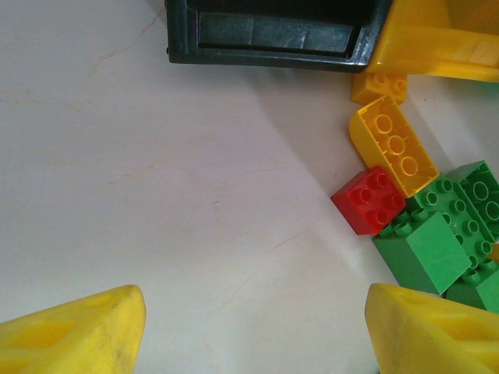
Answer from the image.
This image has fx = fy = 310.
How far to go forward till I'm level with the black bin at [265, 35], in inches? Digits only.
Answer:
4.6
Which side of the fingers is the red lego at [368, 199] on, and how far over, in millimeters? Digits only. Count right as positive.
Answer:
69
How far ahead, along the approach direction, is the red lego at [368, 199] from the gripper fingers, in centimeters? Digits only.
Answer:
9.4
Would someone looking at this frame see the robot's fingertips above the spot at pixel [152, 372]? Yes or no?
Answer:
Yes
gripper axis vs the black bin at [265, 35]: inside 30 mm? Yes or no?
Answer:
No
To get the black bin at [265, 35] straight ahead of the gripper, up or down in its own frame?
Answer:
up
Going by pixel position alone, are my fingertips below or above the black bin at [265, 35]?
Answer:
Below
